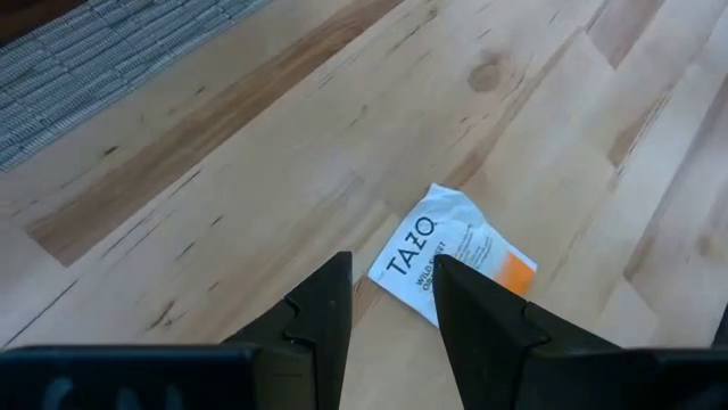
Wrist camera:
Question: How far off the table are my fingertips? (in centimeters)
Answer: The tips are 7.0 cm up.

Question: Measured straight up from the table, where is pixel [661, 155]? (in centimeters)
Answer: It's 0.0 cm up.

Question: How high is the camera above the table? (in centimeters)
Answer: It's 17.0 cm up.

